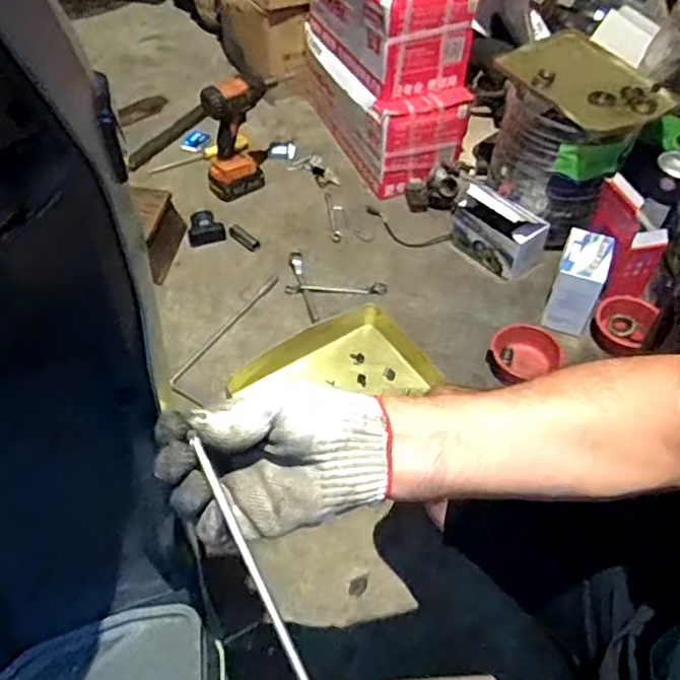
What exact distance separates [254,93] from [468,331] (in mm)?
682

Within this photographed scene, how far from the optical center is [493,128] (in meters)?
1.550

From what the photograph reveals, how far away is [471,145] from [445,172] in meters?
0.185

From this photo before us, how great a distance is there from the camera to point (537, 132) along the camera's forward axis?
114.5 cm

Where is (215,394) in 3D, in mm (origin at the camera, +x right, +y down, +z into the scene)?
(-210, 92, 1037)

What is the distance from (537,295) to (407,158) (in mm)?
428

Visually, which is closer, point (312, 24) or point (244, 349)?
point (244, 349)

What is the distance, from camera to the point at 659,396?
1.322 feet

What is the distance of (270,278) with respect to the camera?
1233mm

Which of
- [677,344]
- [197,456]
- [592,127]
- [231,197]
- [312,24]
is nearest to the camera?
[197,456]

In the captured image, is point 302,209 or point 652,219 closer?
point 652,219

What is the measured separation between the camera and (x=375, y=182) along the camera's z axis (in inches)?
56.35

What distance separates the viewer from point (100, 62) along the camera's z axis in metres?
1.995

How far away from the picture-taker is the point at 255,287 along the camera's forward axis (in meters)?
1.220

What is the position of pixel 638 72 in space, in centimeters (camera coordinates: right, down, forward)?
(60.4, -54.0, 124.0)

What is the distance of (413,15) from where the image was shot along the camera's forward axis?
3.960ft

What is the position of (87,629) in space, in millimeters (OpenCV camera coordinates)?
(-193, 222, 469)

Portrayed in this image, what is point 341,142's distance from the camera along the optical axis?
1604 mm

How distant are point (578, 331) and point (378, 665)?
70.0cm

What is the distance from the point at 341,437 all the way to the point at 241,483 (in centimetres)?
7.0

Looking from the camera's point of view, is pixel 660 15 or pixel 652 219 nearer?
pixel 652 219

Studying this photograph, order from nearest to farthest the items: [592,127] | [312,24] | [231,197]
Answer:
[592,127] → [231,197] → [312,24]

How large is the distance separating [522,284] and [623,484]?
88.3 centimetres
